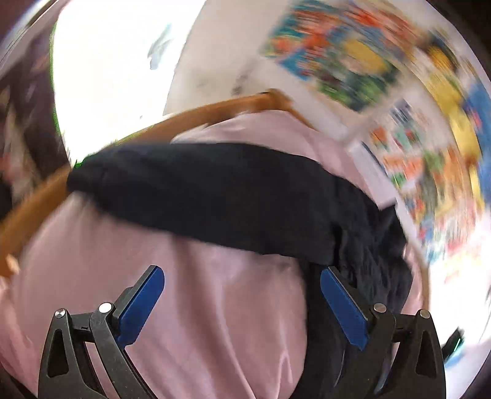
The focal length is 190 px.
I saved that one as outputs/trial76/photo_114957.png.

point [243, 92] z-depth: 74.1 centimeters
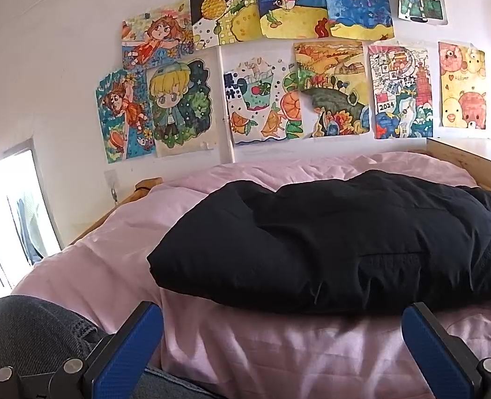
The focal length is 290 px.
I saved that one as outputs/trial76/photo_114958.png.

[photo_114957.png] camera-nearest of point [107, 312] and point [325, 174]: point [107, 312]
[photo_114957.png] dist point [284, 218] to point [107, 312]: 26.7 centimeters
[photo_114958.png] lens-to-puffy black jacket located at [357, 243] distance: 24.0 centimeters
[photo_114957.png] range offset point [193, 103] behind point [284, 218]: 63.2 centimeters
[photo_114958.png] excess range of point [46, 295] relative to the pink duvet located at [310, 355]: 4.5 centimeters
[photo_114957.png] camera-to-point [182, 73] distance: 82.4 centimeters
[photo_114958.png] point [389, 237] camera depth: 23.6 centimeters
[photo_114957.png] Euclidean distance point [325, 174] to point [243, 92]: 59.6 centimeters
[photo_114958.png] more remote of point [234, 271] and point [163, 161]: point [163, 161]
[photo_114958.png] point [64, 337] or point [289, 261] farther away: point [289, 261]
